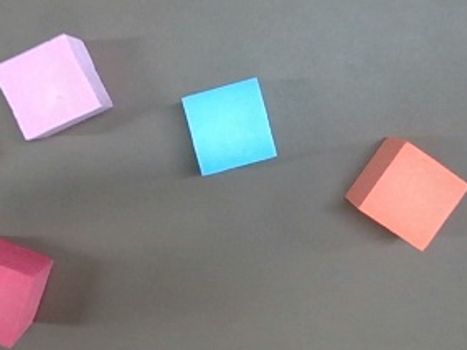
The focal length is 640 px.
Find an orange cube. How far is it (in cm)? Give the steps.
Pixel: (408, 193)
Opposite edges: (383, 225), (431, 157)
Size in the image = √((431 - 383)² + (225 - 157)²) = 83 px
True size ≈ 6.0 cm
Distance from the camera = focal length · true size / size in the image = 640 · 6.0 / 83 = 46.3 cm
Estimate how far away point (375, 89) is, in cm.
52.1
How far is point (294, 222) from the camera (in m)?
0.537
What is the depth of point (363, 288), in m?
0.541
